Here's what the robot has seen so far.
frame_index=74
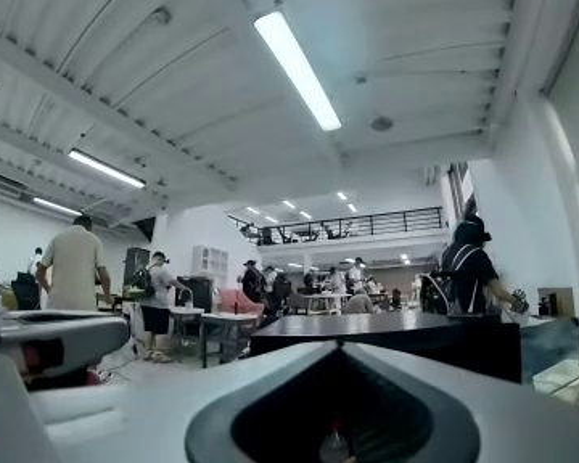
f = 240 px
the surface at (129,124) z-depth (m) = 2.55
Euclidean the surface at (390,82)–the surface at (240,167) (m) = 2.46
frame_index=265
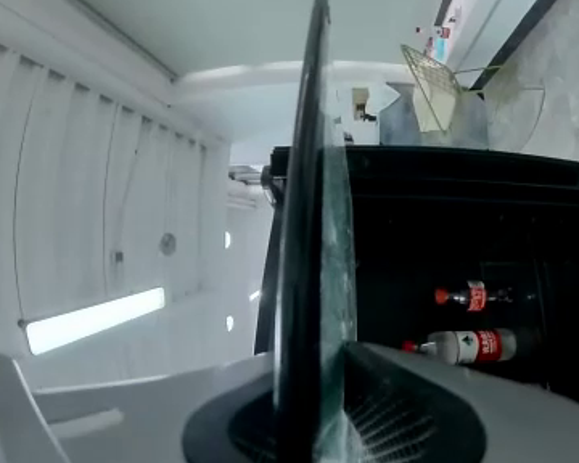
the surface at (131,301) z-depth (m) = 1.70
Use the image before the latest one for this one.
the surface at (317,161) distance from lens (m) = 3.35
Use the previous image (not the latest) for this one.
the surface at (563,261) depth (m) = 1.03
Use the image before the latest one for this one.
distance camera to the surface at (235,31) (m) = 1.45
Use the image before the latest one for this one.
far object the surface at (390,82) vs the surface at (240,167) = surface at (240,167)
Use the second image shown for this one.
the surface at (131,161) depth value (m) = 2.02
